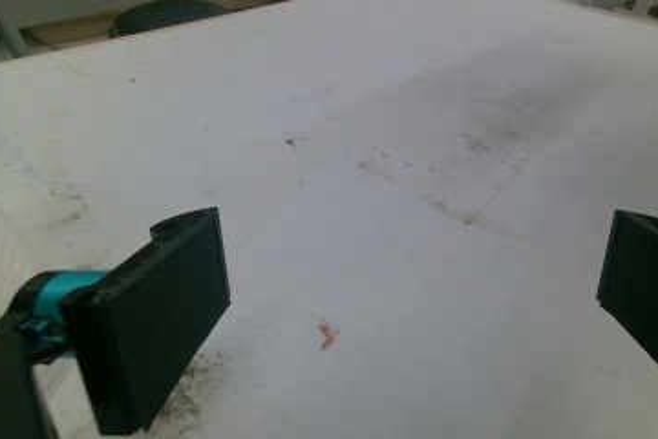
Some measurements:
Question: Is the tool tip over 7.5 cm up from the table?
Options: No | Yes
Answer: No

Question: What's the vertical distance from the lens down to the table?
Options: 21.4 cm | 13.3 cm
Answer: 13.3 cm

